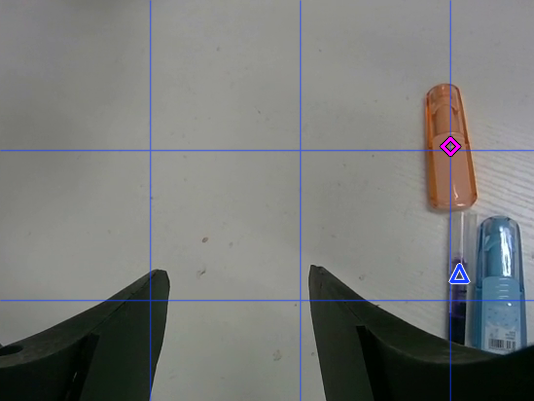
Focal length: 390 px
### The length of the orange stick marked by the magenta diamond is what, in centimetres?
8.6

